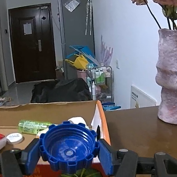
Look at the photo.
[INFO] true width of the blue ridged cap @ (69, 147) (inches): 1.8
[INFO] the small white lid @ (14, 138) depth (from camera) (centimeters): 37.0
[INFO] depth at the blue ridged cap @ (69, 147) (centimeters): 14.1
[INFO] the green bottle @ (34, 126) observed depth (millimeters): 393
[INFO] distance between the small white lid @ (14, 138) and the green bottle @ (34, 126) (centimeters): 5.5
